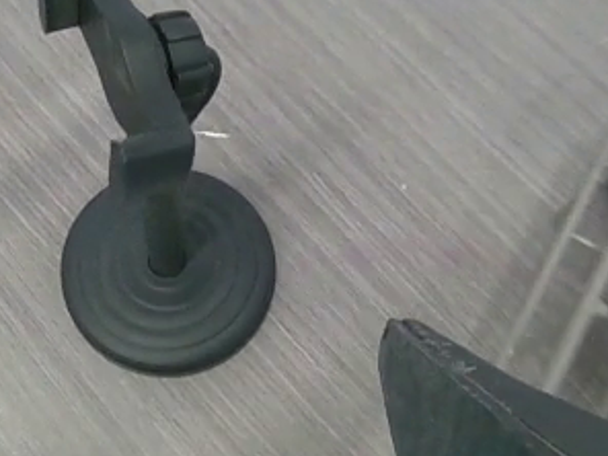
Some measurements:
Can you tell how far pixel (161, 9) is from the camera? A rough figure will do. Somewhere near 48 cm.
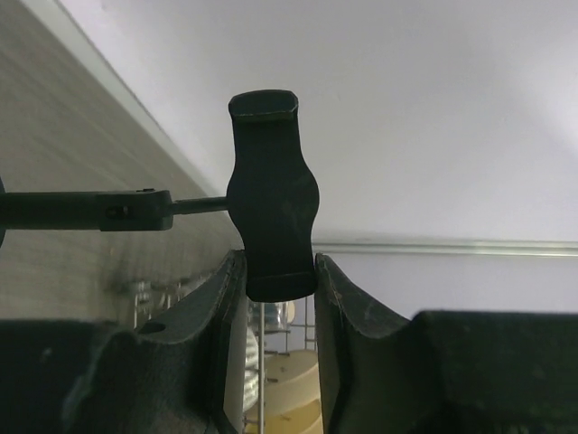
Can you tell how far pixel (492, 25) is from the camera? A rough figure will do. Somewhere near 30 cm.
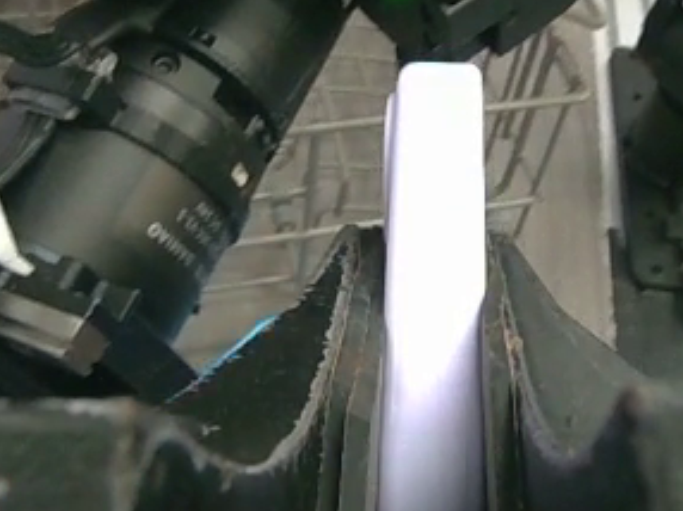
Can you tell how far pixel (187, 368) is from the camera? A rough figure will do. Somewhere near 19 cm.
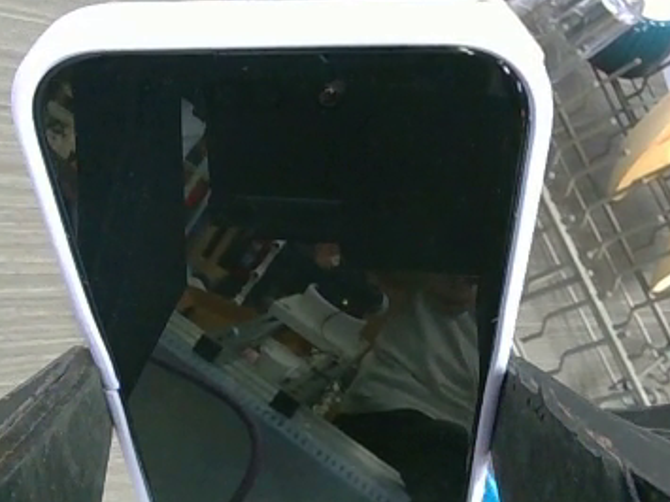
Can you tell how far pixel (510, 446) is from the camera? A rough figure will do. Somewhere near 13 cm.
